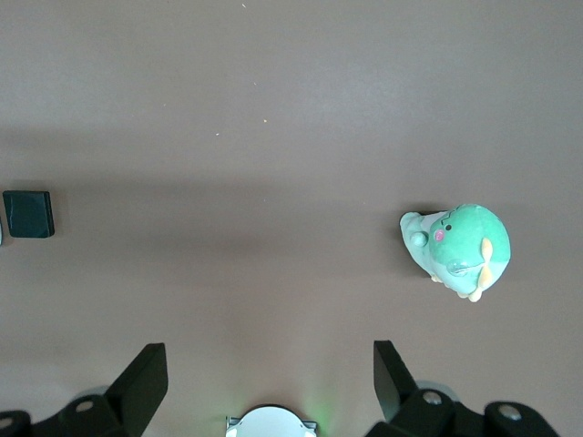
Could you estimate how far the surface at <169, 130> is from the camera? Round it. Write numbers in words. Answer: Fifty-nine centimetres
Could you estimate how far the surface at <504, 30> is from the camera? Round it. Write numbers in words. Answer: Fifty-five centimetres
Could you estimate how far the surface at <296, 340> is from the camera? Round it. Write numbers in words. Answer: Sixty-nine centimetres
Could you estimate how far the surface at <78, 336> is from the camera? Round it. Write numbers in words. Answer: Sixty-nine centimetres
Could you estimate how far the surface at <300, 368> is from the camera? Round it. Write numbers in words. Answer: Seventy centimetres
